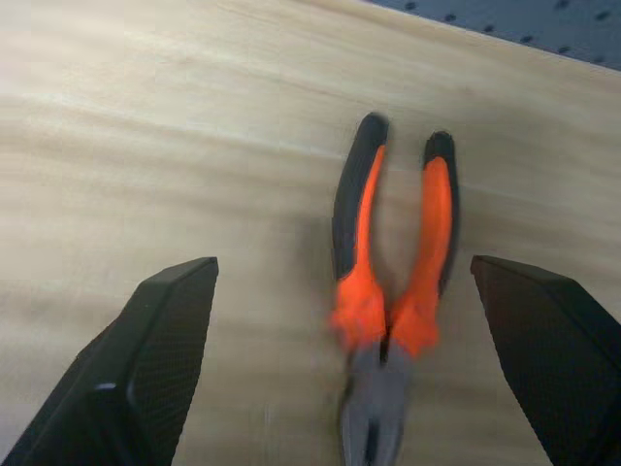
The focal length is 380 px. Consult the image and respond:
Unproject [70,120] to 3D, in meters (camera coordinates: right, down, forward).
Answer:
(-0.095, -0.045, 0.154)

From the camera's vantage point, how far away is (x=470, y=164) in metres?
0.190

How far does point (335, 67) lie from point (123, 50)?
97 mm

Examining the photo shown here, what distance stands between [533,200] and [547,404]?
146 millimetres

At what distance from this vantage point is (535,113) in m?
0.210

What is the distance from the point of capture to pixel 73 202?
145mm

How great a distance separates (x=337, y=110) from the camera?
18.2 centimetres

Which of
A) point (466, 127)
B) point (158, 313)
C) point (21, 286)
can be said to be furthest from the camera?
point (466, 127)

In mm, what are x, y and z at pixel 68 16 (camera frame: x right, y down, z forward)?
(-104, -94, 166)

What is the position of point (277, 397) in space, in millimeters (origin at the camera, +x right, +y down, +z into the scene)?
(-10, 59, 136)

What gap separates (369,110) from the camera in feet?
0.613

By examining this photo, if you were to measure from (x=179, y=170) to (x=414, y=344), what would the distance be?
11.4cm

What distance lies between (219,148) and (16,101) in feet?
0.266

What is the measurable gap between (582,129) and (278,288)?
195 mm

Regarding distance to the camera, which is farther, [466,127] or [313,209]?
[466,127]

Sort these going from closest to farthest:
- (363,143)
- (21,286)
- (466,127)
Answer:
1. (21,286)
2. (363,143)
3. (466,127)

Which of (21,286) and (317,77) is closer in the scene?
(21,286)

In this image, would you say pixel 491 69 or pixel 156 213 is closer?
pixel 156 213

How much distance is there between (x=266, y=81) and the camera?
0.586 feet

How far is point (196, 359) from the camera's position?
0.267ft

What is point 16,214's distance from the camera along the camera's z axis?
13.9cm

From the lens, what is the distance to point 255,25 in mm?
185

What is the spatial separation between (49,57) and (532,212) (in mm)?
231
